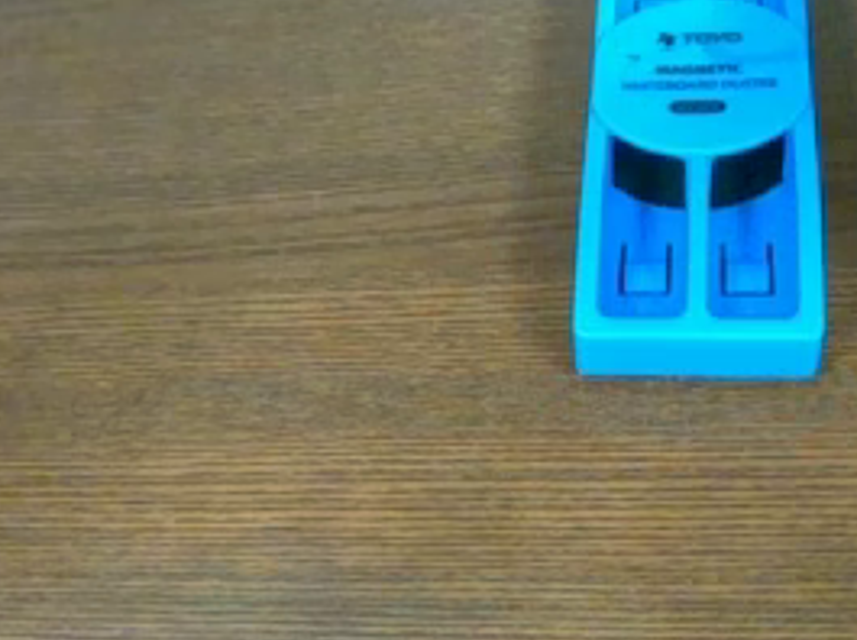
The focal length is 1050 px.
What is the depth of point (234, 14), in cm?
33.0
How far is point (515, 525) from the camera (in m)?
0.223
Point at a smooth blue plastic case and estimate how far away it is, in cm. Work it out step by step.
Pixel: (703, 253)
Endpoints: (586, 148), (816, 148)
Apparent size = 816 - 586 = 230 px
Actual size ~ 5.2 cm
Depth = focal length * actual size / apparent size = 1050 * 5.2 / 230 = 23.7 cm
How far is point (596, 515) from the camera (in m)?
0.221
